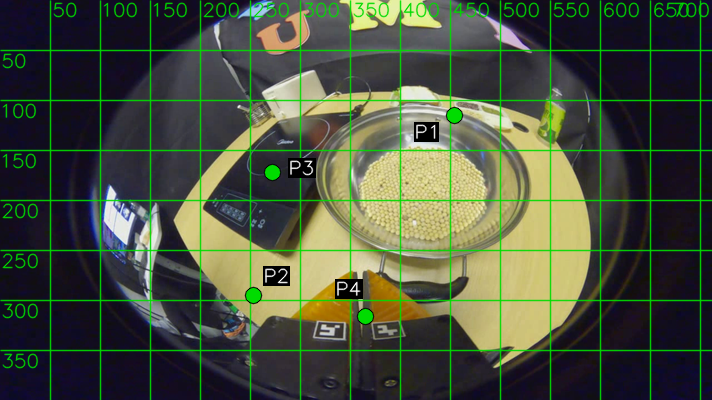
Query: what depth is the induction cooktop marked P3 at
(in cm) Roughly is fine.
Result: Looks like 28 centimeters.
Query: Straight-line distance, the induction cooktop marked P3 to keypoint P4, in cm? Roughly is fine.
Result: Straight line: 28 centimeters.
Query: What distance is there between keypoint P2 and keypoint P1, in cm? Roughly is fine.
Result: My estimate is 46 centimeters.
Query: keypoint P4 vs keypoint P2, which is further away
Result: Keypoint P2 is further.
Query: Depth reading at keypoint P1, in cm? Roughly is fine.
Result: About 23 centimeters from the camera.
